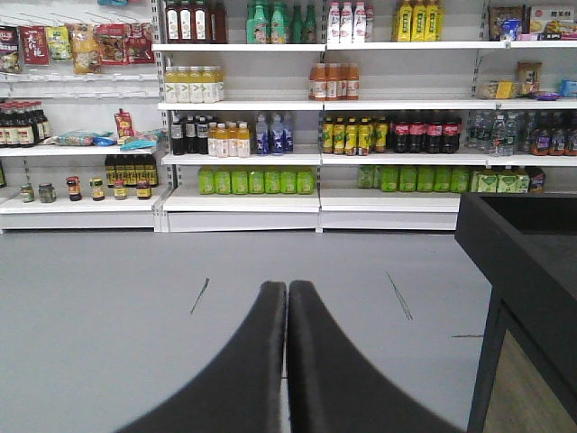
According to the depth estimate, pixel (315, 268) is 2.14 m from the camera.
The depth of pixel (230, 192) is 2.68 m.
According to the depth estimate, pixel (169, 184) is 2.84 m from the camera.
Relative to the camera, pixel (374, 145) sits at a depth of 2.56 m.
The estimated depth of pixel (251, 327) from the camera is 0.09 m.
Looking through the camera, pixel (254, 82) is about 2.65 m away.
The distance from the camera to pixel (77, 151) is 2.45 m.
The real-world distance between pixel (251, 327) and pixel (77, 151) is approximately 2.63 m.
